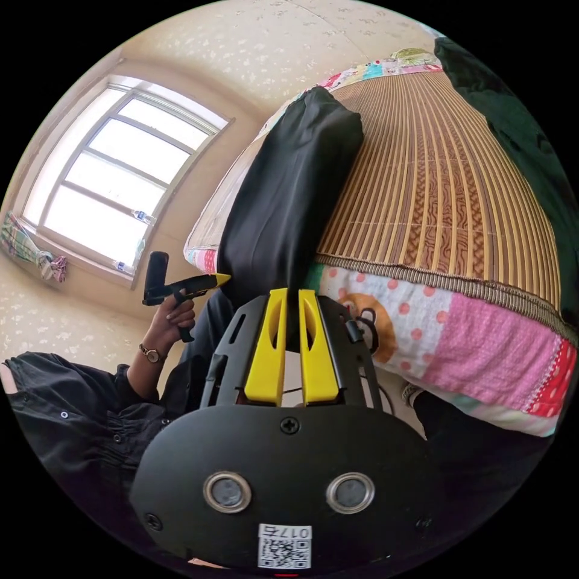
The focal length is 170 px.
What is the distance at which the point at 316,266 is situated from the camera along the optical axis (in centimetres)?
18.1

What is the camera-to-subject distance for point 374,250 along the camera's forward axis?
139 mm

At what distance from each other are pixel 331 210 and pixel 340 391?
19.6 centimetres

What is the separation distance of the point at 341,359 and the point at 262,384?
1.43 inches

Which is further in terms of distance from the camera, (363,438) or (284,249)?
(284,249)

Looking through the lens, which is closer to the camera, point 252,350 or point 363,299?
point 252,350

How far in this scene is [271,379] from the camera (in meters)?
0.065

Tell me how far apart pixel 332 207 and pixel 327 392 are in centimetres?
20.2

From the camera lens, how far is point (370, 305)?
5.26 inches

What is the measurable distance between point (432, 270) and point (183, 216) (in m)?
1.647

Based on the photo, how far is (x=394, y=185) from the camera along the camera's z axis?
14.0 centimetres

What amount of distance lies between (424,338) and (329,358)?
8.7 cm

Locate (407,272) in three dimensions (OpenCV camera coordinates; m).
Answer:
(0.096, -0.018, 0.112)

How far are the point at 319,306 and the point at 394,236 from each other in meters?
0.101

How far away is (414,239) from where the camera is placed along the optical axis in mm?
113

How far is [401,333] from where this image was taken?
112 mm

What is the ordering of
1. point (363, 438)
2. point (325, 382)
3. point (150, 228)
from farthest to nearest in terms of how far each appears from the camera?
point (150, 228) > point (325, 382) > point (363, 438)

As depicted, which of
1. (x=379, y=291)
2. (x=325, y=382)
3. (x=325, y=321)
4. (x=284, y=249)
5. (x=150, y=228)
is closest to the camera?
(x=325, y=382)

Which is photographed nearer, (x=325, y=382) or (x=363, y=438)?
(x=363, y=438)

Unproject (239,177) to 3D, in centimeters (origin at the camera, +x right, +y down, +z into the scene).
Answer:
(-19.9, -51.5, 61.3)

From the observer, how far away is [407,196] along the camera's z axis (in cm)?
12.6

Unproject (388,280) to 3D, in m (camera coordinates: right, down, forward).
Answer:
(0.085, -0.013, 0.123)

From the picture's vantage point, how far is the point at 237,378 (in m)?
0.064
